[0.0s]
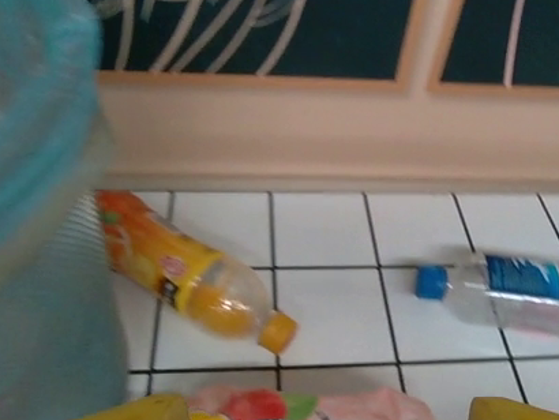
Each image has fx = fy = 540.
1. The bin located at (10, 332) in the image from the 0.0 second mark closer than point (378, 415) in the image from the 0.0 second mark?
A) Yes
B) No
A
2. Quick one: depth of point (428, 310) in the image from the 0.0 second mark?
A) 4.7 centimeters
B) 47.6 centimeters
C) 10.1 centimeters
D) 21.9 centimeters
B
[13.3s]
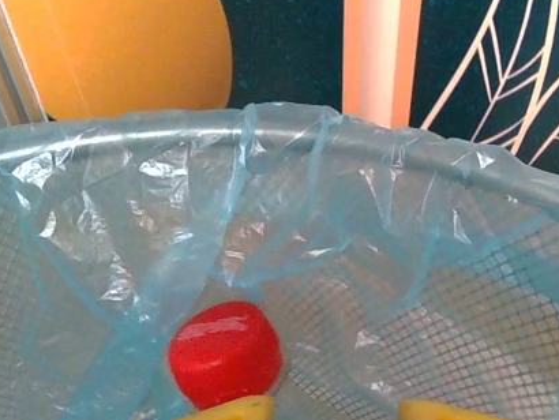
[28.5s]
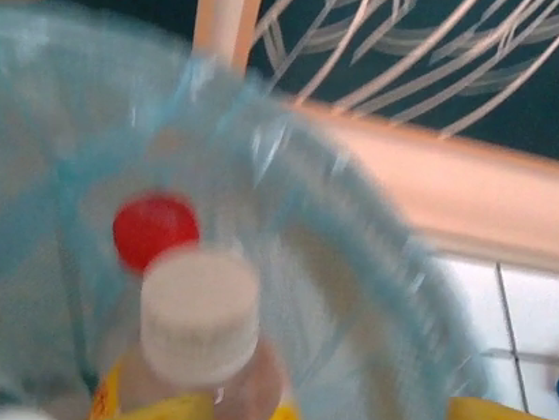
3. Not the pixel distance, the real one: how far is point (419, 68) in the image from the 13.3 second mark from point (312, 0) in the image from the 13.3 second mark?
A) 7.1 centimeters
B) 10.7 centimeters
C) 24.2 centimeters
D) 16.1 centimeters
A
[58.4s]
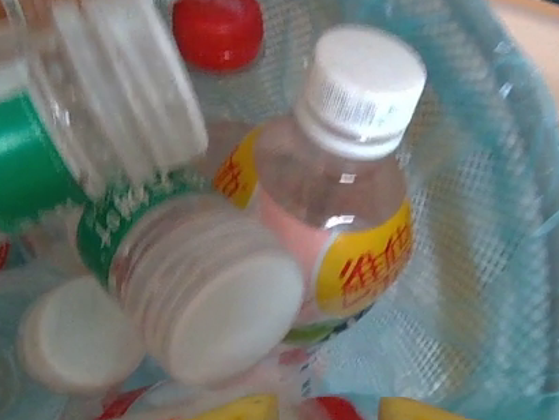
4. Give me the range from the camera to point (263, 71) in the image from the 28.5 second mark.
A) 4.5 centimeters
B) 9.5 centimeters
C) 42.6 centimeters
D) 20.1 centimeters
C
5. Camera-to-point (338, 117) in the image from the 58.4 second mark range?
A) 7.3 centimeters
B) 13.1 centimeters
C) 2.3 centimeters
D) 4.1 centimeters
B
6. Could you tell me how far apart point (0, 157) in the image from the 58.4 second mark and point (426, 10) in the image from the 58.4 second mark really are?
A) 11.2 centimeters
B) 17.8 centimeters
A
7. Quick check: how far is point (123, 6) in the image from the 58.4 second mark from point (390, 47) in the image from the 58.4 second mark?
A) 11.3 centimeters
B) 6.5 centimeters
B
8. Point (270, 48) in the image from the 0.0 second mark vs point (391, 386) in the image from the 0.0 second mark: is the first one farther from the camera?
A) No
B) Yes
B
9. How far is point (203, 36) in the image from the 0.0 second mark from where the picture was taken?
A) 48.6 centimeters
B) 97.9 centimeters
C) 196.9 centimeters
A
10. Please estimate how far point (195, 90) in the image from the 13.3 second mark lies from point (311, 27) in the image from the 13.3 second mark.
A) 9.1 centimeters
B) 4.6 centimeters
A
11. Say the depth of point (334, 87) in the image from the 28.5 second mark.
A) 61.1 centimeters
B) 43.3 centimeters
B
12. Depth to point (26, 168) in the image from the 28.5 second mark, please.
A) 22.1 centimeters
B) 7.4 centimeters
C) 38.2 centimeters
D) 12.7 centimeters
A
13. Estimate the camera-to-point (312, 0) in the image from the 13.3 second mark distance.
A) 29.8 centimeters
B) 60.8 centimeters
A
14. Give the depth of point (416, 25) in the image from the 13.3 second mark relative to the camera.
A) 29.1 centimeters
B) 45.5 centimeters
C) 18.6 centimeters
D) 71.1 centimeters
A
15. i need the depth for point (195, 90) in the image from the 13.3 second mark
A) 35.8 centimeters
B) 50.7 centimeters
A
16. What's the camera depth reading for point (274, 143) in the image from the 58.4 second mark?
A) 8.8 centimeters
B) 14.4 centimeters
B
